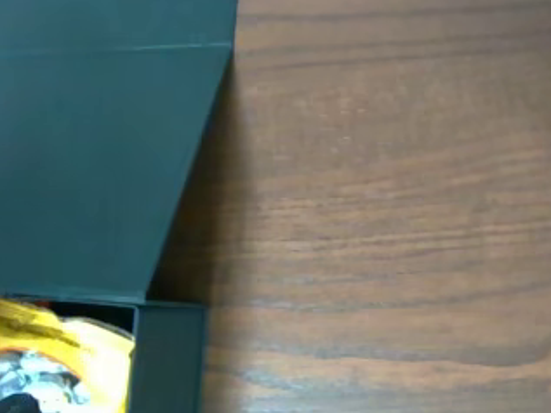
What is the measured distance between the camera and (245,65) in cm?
36.3

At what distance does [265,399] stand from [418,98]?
197mm

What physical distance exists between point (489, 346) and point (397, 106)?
0.478 ft

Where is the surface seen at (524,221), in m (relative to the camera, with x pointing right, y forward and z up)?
(0.136, 0.301, -0.008)

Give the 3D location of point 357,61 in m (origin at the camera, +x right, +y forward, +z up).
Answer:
(0.050, 0.344, 0.088)

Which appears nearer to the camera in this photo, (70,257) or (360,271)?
(70,257)

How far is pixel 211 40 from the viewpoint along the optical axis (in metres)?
0.373

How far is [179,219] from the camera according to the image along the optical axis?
356mm

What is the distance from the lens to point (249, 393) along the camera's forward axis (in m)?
0.324

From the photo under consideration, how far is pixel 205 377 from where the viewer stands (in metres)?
0.333

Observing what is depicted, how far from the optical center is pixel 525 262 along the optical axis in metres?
0.296

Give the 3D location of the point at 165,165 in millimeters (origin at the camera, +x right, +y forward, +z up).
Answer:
(-59, 313, 22)

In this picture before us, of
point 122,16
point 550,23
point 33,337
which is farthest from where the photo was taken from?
point 122,16

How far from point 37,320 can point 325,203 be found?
170 millimetres

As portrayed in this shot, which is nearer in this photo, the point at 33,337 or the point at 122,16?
the point at 33,337

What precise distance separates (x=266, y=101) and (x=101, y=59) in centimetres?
11.9

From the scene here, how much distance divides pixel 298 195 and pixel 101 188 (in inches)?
4.36

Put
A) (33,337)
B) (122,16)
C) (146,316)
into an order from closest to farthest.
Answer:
(146,316)
(33,337)
(122,16)

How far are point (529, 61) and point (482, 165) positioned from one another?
66mm

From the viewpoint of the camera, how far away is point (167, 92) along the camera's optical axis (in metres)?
0.352

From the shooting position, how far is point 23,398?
9.2 centimetres

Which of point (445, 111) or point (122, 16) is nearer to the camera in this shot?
point (445, 111)

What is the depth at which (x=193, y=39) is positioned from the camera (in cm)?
37.6
